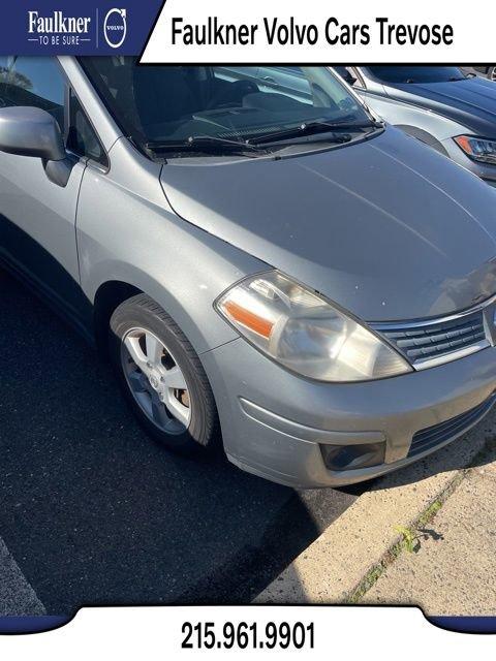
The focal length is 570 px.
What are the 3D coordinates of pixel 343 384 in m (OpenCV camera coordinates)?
(0.31, 0.17, 1.84)

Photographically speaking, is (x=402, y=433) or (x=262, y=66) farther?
(x=262, y=66)

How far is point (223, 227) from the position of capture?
6.57 ft

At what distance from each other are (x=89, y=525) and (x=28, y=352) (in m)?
1.21

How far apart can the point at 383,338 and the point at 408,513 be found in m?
0.80

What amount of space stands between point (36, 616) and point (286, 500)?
97cm

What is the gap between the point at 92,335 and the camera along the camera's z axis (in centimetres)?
262

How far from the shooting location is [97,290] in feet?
7.90

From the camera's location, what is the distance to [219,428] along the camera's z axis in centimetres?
217

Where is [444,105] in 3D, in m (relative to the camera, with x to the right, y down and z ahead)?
(1.53, -1.74, 4.46)

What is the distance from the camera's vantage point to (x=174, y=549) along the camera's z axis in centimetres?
208

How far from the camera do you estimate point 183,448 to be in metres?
2.33

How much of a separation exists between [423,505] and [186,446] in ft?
3.17

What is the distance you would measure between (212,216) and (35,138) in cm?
83

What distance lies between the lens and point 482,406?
2.28m

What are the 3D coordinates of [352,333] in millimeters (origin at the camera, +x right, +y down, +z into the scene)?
(338, 8, 1854)

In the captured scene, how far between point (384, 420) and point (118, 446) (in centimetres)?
121

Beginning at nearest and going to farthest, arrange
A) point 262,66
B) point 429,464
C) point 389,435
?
point 389,435, point 429,464, point 262,66

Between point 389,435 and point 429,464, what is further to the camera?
point 429,464

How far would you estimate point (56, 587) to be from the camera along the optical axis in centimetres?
194

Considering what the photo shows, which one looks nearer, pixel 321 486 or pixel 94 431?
pixel 321 486

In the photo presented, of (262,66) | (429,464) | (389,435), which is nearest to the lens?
(389,435)

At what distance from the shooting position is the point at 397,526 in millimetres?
2186
